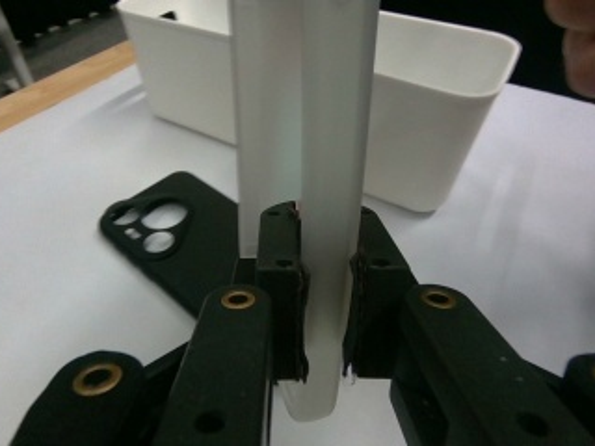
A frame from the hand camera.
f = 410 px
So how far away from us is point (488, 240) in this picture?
Roughly 273 mm.

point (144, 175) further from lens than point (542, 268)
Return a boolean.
true

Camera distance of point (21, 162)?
The camera is 310 mm from point (21, 162).

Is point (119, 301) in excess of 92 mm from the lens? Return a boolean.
true

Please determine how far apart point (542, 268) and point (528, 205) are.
Looks like 60 mm.

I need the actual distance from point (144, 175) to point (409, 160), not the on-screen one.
Close to 194 mm.

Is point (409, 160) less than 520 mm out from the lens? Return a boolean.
true

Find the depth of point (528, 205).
299 mm.

